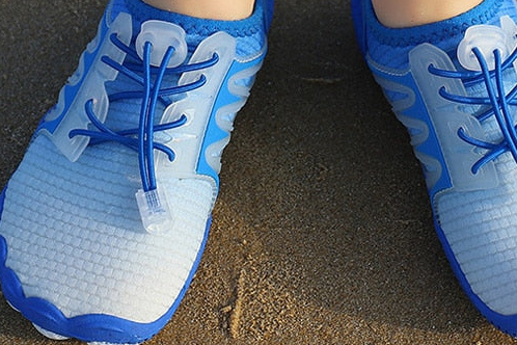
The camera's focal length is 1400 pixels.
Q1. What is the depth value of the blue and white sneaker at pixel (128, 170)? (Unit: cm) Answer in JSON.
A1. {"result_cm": 56}

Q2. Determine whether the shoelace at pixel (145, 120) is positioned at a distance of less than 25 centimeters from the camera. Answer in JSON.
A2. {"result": false}

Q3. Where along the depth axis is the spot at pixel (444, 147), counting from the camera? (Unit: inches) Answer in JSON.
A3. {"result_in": 23}

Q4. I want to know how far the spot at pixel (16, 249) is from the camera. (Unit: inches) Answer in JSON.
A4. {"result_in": 22}

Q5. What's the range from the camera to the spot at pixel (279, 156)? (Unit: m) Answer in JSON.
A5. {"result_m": 0.61}

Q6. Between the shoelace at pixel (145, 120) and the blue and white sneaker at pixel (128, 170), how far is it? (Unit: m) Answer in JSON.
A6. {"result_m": 0.02}

